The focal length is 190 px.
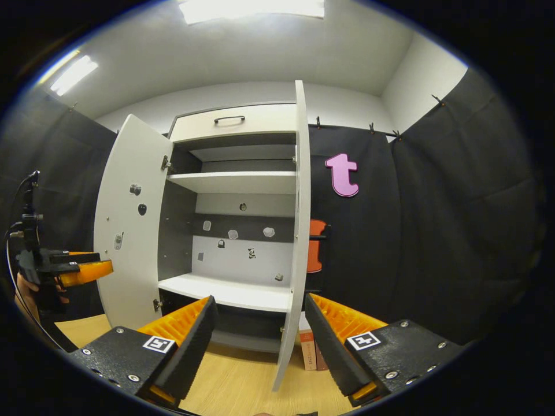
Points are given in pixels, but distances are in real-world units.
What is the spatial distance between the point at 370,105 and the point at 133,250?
2516mm

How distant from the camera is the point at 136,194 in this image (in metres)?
0.42

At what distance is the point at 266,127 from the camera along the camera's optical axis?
0.56 metres

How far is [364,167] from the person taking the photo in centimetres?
101.2

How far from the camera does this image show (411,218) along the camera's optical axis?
0.86 metres

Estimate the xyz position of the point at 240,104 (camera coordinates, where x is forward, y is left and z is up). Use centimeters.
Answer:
(59.5, 13.0, 44.8)

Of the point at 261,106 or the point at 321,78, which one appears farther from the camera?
the point at 321,78

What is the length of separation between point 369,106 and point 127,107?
341.2cm

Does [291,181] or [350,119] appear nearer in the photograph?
[291,181]

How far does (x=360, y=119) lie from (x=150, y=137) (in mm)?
1895

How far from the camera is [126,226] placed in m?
0.38

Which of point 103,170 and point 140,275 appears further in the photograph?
point 103,170

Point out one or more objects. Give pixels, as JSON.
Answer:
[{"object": "wooden floor", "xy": [234, 381]}]

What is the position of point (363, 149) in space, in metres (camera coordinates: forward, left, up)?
(1.045, -0.557, 0.424)

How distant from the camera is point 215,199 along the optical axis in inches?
32.17

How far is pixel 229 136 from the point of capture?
22.58 inches

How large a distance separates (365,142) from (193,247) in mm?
1236

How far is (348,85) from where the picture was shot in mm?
1802
